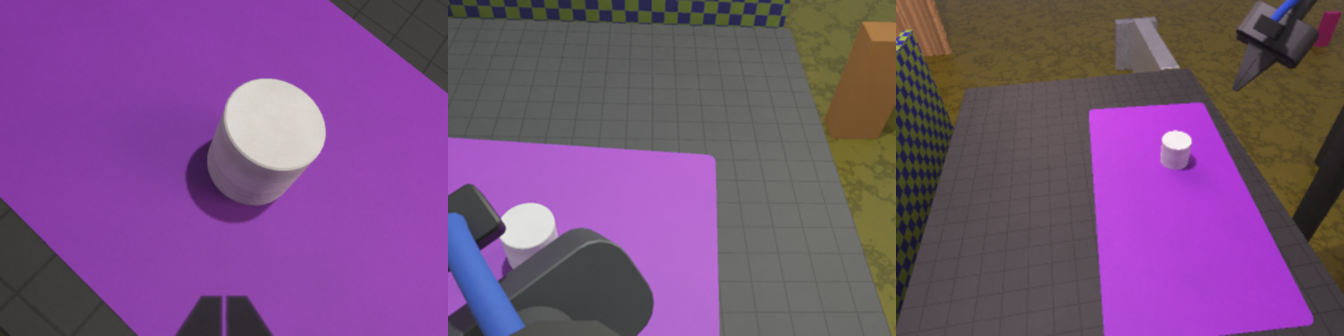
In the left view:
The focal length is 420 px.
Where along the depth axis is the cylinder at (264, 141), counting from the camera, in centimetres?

Somewhere near 20.6 centimetres.

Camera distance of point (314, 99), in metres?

It's roughly 0.289 metres from the lens.

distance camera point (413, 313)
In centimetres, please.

24.0 centimetres from the camera.

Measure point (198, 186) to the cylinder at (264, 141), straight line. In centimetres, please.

That's roughly 5.7 centimetres.

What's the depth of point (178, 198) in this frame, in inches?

Close to 9.4 inches.

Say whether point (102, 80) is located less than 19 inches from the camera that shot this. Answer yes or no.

yes

